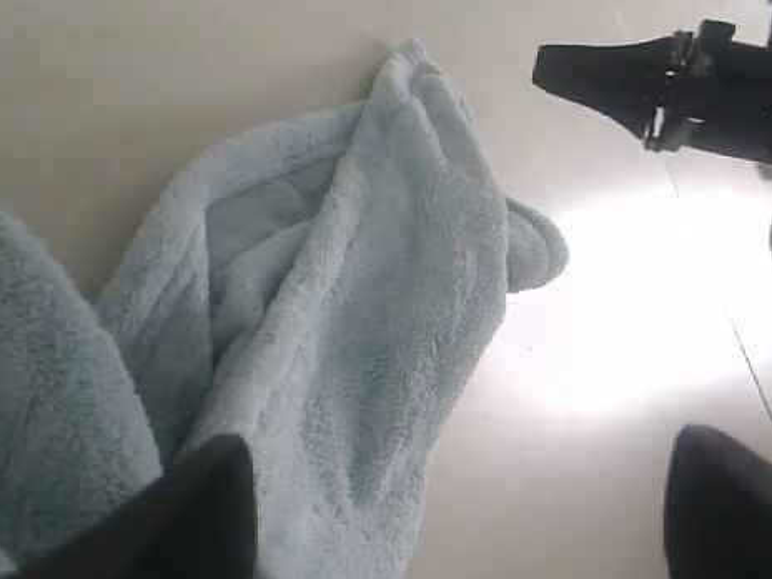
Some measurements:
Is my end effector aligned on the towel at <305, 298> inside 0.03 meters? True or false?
False.
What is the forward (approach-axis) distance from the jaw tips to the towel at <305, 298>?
It's 7.6 inches.
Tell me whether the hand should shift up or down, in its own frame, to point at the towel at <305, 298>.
It's down.
